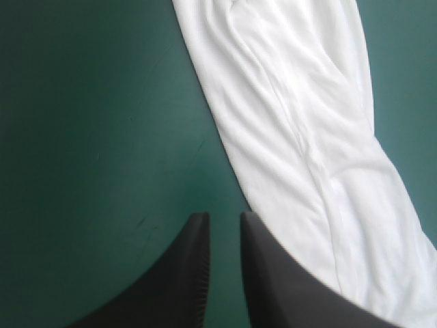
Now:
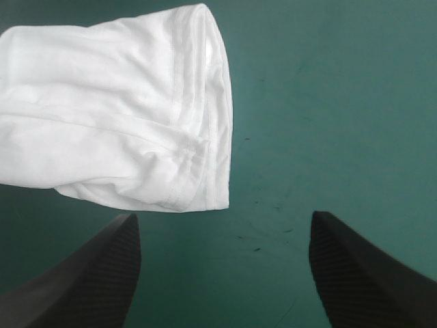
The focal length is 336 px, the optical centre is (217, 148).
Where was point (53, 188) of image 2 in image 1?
out of view
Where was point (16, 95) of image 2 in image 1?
out of view
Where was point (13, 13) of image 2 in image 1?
out of view
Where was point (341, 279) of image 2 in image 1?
on the gripper
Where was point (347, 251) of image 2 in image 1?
on the gripper
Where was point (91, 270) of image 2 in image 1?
on the gripper
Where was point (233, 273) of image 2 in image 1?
out of view
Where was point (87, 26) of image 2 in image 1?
out of view
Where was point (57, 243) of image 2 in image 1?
out of view
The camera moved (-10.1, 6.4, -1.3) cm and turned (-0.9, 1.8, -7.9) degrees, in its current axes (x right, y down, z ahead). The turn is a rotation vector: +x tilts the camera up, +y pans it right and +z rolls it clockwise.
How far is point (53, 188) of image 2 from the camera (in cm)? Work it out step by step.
In image 1: out of view, so can't triangulate
Depth by eye ≈ 28.8 cm
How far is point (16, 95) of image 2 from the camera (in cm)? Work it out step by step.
In image 1: out of view, so can't triangulate
Depth by eye ≈ 28.5 cm
